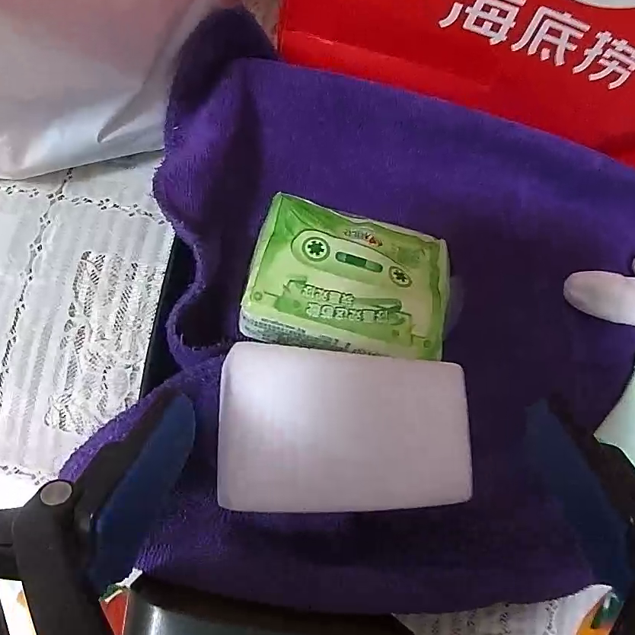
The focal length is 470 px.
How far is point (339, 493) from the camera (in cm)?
12.0
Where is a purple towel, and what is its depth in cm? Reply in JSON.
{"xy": [522, 205], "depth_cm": 23.4}
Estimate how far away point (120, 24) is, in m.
0.137
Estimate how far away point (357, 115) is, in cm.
20.7
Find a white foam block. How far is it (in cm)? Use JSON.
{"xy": [320, 432], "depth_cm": 12.6}
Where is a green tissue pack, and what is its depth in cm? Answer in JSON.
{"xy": [332, 281], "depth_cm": 16.3}
